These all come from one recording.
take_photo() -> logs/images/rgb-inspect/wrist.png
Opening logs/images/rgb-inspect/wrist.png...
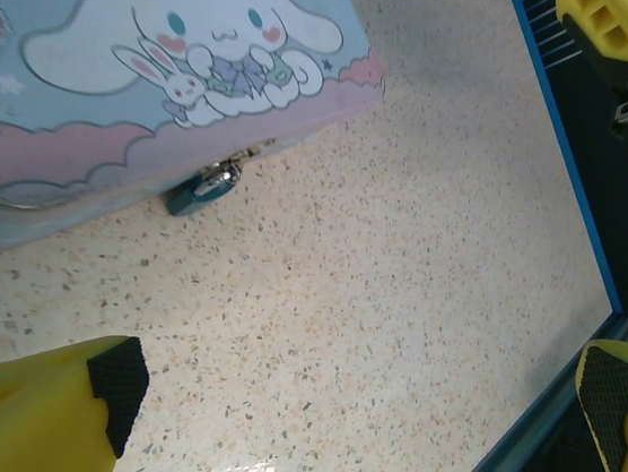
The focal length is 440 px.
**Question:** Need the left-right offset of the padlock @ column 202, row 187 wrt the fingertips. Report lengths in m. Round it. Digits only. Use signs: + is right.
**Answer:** -0.07

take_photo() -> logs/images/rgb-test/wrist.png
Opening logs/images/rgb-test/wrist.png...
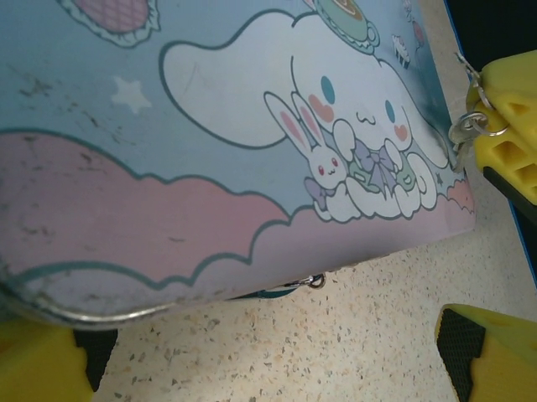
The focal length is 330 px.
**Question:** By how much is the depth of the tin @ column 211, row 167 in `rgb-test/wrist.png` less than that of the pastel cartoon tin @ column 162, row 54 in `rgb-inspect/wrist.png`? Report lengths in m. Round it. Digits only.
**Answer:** 0.09

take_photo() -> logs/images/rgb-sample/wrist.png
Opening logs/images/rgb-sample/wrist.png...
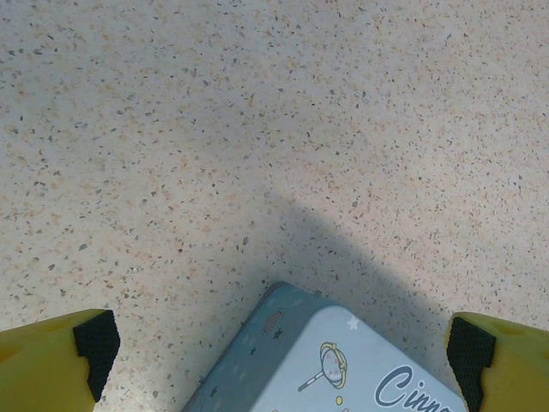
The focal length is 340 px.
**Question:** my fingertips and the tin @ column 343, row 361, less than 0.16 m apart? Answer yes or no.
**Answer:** Yes.

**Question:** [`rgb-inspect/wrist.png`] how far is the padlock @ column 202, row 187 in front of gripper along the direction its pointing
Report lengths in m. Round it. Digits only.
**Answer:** 0.10

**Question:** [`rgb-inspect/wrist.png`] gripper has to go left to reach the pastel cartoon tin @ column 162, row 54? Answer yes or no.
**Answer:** Yes.

